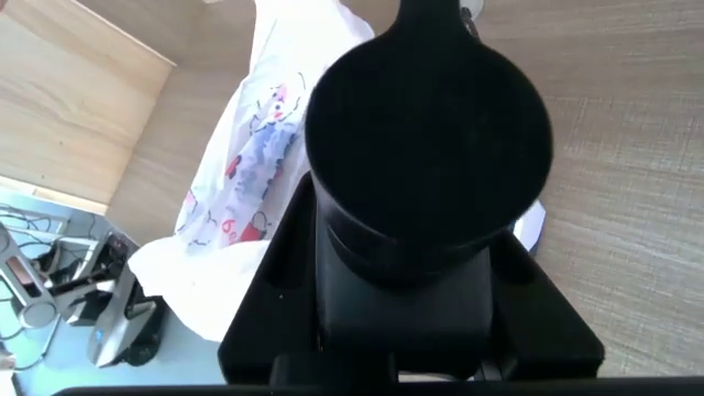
3D dist pixel (131, 89) to pixel (180, 25):
15.4 cm
Euclidean pixel (4, 72)–pixel (139, 102):
18.5 cm
pixel (131, 89) depth value:
65.6 cm
